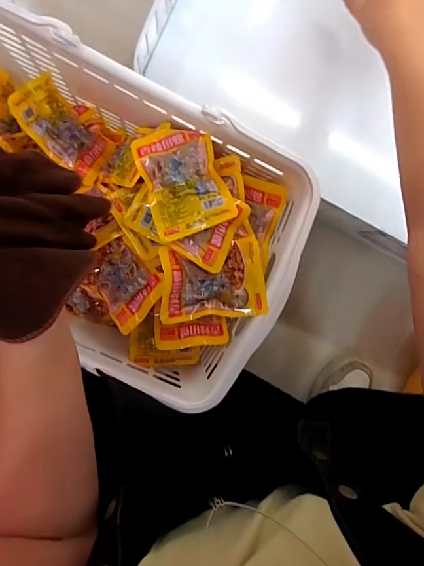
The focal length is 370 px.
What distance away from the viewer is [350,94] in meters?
0.516

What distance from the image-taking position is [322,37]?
496 mm

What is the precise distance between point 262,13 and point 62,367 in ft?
1.634

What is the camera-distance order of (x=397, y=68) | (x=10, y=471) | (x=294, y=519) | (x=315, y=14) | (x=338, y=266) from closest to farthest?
(x=294, y=519) → (x=10, y=471) → (x=397, y=68) → (x=315, y=14) → (x=338, y=266)

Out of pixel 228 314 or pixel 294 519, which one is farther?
pixel 228 314

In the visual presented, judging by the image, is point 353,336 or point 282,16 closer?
point 282,16

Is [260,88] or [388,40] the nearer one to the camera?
[388,40]

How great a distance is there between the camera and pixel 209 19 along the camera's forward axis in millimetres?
478

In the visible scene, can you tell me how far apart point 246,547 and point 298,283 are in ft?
1.549

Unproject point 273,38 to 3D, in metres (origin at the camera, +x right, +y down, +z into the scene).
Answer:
(0.083, -0.326, 0.501)

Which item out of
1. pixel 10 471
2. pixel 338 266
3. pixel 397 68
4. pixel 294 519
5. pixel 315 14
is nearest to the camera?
pixel 294 519

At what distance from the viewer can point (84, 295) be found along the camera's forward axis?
45.0 centimetres

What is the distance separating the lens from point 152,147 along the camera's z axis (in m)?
0.405

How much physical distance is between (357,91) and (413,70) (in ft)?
0.584

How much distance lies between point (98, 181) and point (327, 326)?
0.443 metres

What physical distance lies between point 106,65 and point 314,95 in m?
0.298

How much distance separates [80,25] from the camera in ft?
1.757

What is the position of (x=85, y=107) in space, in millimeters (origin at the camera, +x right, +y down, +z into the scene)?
(-163, -226, 483)

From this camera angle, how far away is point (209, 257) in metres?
0.405

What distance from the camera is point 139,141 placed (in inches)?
16.10

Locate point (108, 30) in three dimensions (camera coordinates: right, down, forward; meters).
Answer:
(-0.147, -0.356, 0.530)

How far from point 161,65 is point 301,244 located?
29.1 centimetres

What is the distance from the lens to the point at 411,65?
1.141ft
